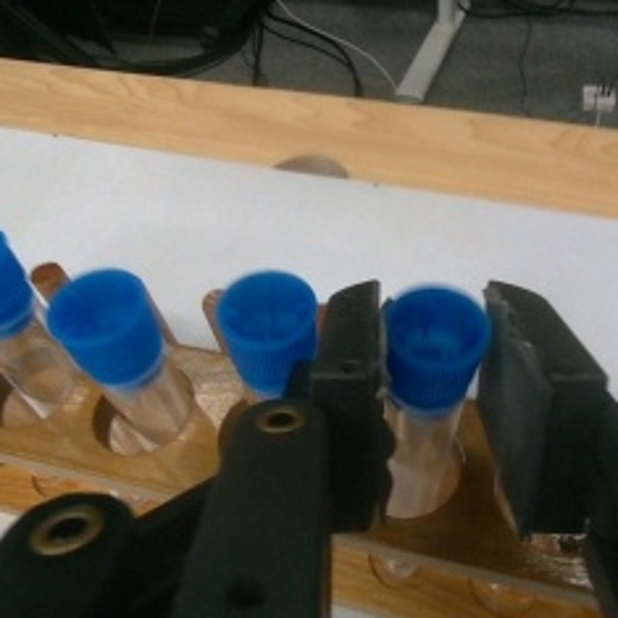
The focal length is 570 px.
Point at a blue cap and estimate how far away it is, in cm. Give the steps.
Position in the image: (269, 303)
Opposite edges: (247, 276), (293, 368)
Apparent size = √((293 - 247)² + (368 - 276)²) = 103 px
Physical size ≈ 1.5 cm
Depth = focal length · physical size / apparent size = 570 · 1.5 / 103 = 8.3 cm
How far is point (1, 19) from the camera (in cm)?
131.4
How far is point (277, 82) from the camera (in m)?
1.493
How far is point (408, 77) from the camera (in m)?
1.410
